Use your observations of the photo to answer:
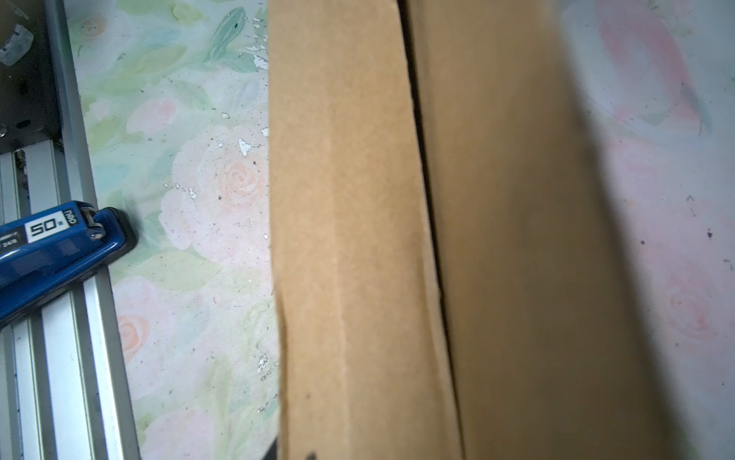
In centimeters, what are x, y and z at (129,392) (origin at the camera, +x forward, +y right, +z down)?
(18.0, -17.0, 9.8)

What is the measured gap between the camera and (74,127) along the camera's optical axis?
0.736 ft

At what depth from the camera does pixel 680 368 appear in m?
0.193

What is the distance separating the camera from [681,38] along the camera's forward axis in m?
0.267

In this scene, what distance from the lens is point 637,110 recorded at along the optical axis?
9.65 inches

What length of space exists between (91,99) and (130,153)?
0.220 feet

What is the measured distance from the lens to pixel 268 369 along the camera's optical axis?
0.185 m

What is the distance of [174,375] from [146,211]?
122 millimetres

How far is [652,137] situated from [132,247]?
1.493ft

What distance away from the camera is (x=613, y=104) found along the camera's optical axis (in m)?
0.246

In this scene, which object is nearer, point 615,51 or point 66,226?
point 66,226

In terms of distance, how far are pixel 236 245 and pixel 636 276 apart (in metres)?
0.320

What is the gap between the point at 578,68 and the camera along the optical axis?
254mm

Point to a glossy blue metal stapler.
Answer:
(52,246)

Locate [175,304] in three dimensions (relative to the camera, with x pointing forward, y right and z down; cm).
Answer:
(19.3, -14.9, 4.4)

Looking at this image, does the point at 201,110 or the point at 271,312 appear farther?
the point at 201,110

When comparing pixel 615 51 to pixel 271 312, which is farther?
pixel 615 51

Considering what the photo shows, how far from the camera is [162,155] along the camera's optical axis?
220 millimetres
